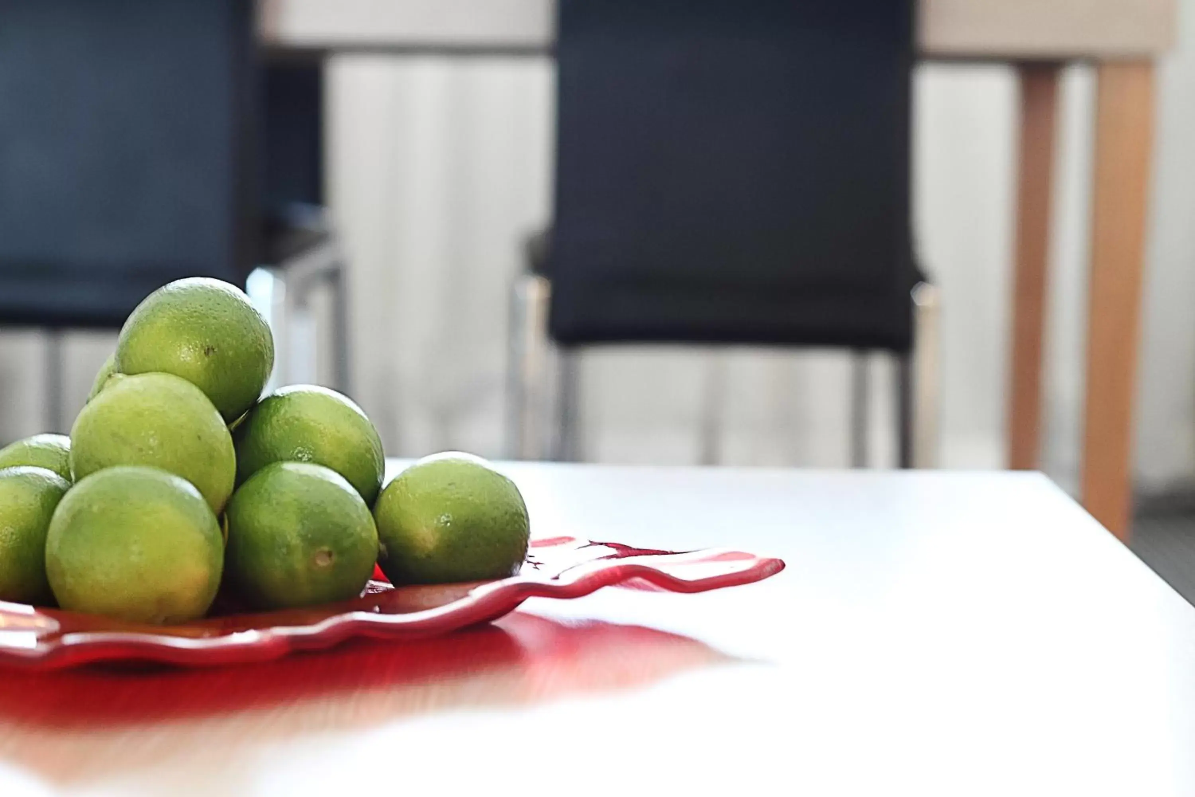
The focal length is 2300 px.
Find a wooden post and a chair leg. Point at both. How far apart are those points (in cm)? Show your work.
Wooden post: pixel (1115, 283), depth: about 271.7 cm
Chair leg: pixel (925, 378), depth: about 267.6 cm
Gap across the image: about 25.7 cm
Depth gap = 271.7 - 267.6 = 4.1 cm
Straight-line distance = sqrt(gap across the image^2 + depth gap^2) = sqrt(25.7^2 + 4.1^2) = 26.0 cm
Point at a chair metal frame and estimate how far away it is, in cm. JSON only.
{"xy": [564, 387], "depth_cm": 289.4}
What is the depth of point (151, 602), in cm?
140.1
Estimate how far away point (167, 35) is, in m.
2.624
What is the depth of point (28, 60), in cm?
263.1
